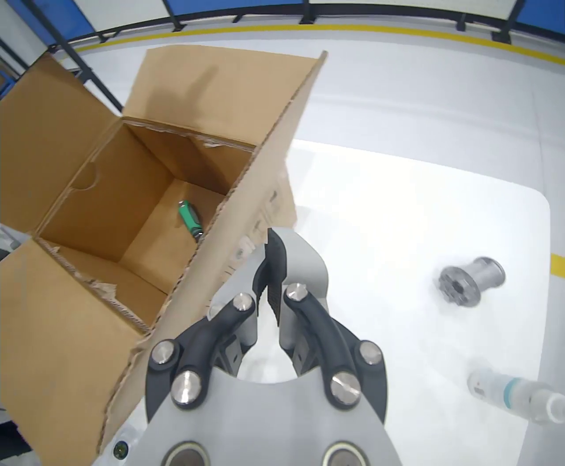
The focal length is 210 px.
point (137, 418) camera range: 33.5 centimetres.
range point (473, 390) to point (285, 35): 235.4 centimetres.
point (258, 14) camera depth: 180.6 centimetres.
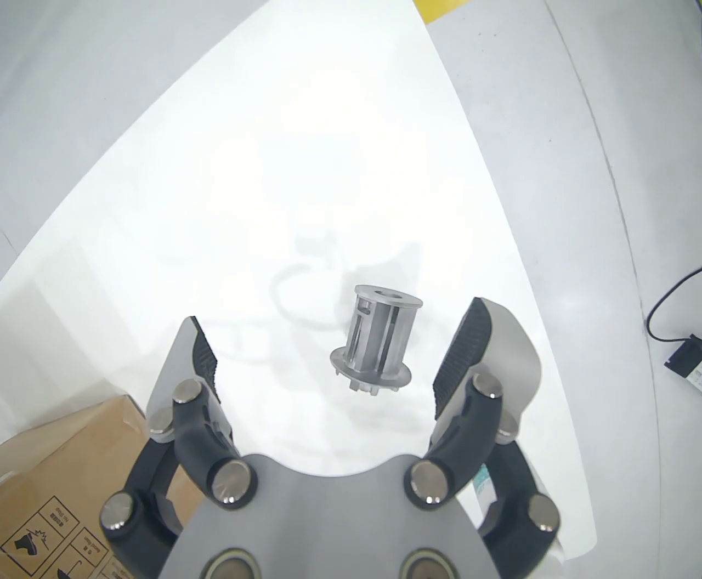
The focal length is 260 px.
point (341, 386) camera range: 23.4 centimetres.
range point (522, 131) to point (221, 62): 77.4 centimetres.
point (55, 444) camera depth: 22.3 centimetres.
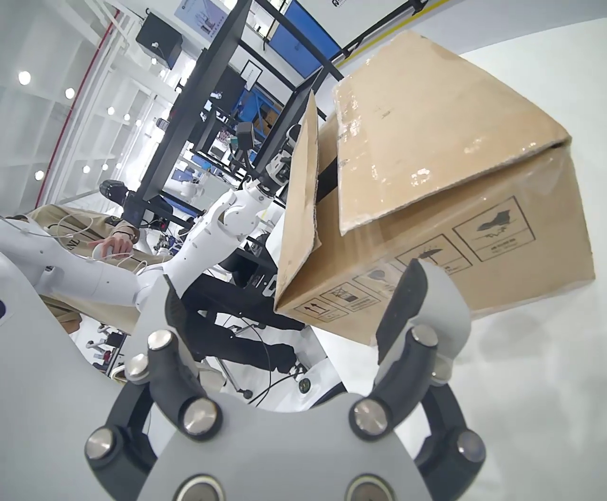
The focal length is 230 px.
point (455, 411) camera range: 7.4 centimetres.
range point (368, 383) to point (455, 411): 26.9 centimetres.
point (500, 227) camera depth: 13.8 centimetres.
